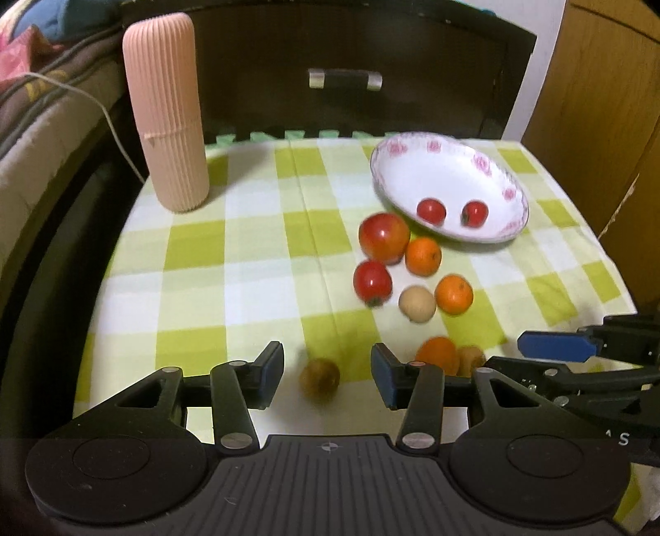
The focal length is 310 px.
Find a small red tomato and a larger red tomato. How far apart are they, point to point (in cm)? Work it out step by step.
Small red tomato: at (372, 281), depth ≈ 22.7 cm
Larger red tomato: at (383, 235), depth ≈ 24.3 cm
Difference across the image ≈ 3.9 cm
Depth difference = 24.3 − 22.7 = 1.6 cm
Straight-line distance = √(difference across the image² + depth difference²) = √(3.9² + 1.6²) = 4.2 cm
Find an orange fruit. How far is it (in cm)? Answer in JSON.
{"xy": [454, 296], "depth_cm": 22.9}
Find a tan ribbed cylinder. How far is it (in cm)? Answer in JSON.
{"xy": [159, 47], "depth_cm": 14.6}
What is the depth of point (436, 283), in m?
0.261
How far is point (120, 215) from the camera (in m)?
0.273
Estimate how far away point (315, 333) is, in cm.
22.3
